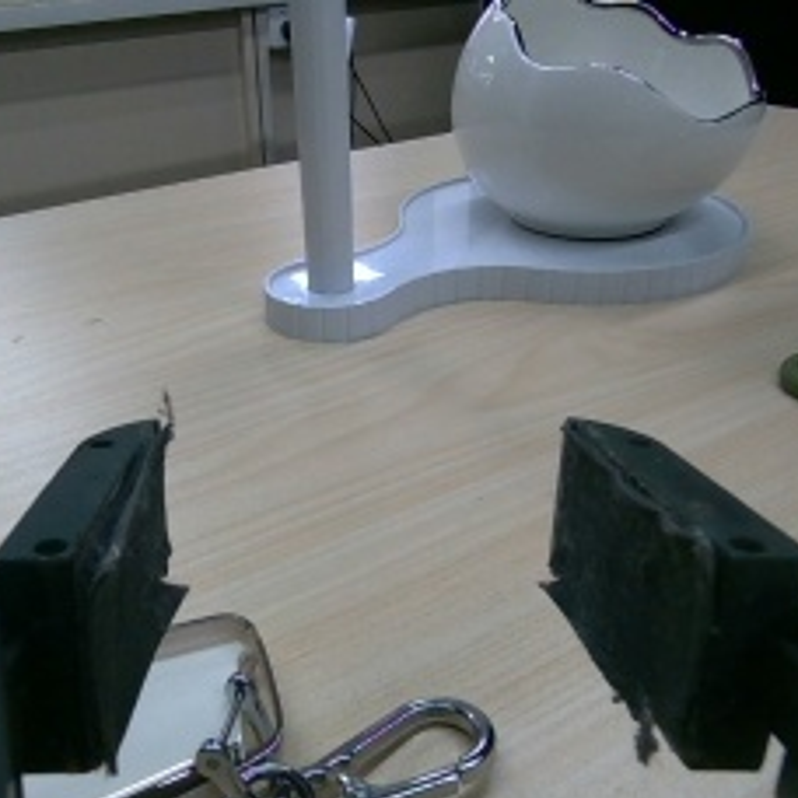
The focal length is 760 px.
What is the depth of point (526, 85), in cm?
30.8
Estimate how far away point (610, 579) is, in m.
0.088
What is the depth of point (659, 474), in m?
0.085
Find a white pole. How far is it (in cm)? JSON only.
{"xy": [330, 201], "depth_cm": 29.8}
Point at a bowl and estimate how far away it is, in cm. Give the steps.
Location: (607, 106)
Edge pixels: (453, 119), (761, 119)
Size in pixels = 761 − 453 = 308 px
Physical size ≈ 12.6 cm
Distance from the camera = focal length × physical size / size in pixels = 760 × 12.6 / 308 = 31.1 cm
